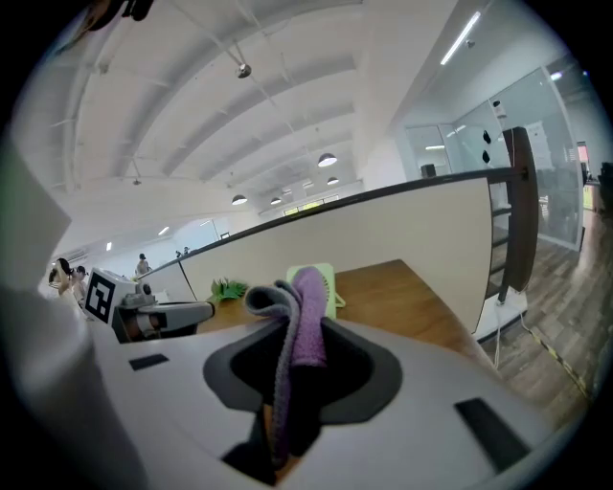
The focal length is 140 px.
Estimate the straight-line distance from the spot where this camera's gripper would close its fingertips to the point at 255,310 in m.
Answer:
0.04

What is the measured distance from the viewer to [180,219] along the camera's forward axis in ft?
12.68

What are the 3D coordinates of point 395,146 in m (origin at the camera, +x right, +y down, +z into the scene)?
(1.838, -2.120, 2.441)

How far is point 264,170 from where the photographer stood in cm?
495.6

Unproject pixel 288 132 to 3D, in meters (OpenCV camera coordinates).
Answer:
(-0.563, -3.234, 3.453)

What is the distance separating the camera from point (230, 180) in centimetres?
479.9

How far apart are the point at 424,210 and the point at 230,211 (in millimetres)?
6115

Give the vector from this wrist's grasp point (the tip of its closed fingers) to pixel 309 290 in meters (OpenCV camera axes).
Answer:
(0.008, -0.016, 0.011)

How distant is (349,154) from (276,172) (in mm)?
2966

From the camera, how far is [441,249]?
47.0cm

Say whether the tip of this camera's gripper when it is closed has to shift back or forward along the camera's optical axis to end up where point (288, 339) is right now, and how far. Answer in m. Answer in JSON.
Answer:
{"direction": "back", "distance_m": 0.018}

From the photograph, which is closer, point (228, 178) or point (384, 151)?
point (384, 151)

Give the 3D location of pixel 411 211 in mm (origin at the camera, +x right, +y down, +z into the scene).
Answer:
(386, -129, 469)

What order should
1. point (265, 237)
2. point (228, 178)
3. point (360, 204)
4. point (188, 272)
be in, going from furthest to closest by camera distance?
point (228, 178), point (188, 272), point (265, 237), point (360, 204)

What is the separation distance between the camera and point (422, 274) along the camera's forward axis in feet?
1.67

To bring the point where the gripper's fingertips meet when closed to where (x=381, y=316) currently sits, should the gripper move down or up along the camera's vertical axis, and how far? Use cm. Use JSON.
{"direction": "down", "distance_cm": 10.8}

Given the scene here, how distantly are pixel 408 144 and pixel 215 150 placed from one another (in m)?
4.81

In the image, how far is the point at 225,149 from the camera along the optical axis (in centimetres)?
331.8

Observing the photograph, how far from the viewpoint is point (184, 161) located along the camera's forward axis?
2966 millimetres

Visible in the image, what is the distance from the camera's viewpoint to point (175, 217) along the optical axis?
357.8 centimetres

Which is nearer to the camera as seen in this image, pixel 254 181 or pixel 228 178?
pixel 228 178

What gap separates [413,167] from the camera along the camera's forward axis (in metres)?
2.41

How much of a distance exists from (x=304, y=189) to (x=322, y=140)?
2174mm

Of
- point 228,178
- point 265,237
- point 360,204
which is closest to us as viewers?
point 360,204

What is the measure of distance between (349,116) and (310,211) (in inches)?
178.87

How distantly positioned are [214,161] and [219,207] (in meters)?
1.79
